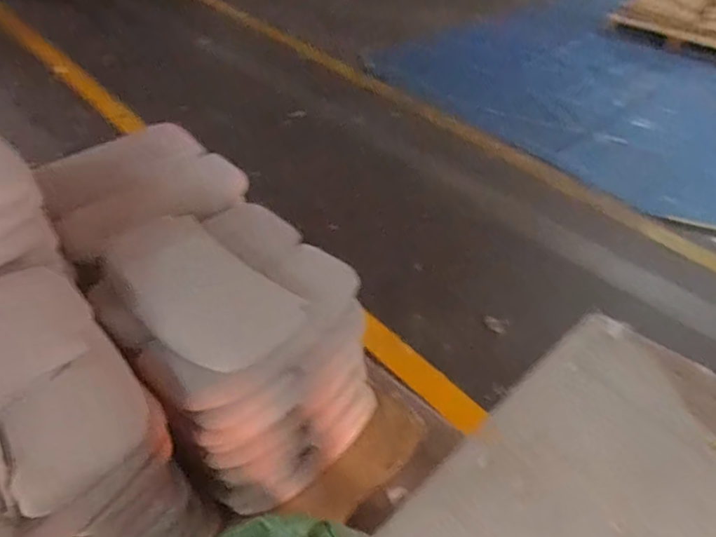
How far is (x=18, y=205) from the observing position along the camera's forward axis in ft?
2.89

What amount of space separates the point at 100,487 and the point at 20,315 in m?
0.35

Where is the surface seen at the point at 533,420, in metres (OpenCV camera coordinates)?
(0.231, 0.201, 0.701)

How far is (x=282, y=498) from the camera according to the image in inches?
48.40

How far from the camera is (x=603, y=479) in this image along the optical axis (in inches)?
25.83

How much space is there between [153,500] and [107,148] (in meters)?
0.90

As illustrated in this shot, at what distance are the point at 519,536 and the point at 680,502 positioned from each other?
0.682ft

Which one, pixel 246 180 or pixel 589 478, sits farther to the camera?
pixel 246 180

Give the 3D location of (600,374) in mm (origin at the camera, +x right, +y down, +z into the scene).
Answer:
(343, 149, 752)

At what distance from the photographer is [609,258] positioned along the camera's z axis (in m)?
2.27

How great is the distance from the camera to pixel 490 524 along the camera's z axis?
2.001ft

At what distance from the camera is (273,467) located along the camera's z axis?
116.4 centimetres

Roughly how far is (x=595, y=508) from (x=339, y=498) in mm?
836

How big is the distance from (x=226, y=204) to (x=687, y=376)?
1.03 meters

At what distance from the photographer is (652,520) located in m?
0.62

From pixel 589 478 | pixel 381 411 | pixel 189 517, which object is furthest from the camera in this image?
pixel 381 411

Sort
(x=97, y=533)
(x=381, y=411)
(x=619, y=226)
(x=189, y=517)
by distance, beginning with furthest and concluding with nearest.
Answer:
(x=619, y=226) → (x=381, y=411) → (x=189, y=517) → (x=97, y=533)

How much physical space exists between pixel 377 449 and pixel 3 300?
935 mm

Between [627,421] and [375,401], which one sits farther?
[375,401]

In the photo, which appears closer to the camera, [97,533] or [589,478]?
[589,478]

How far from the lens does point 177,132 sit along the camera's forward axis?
4.431 ft

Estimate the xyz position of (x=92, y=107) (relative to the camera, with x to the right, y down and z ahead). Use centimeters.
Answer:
(-115.6, -69.9, 230.9)

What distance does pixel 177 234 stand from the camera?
1.14 meters
